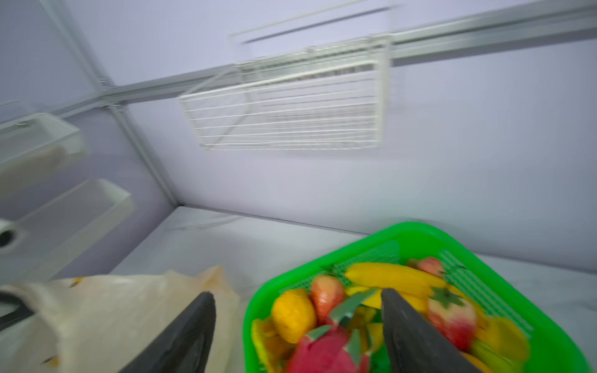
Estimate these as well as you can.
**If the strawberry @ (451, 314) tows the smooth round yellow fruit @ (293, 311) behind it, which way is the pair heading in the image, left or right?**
Right

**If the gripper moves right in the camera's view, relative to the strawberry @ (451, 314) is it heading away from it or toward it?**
Toward it

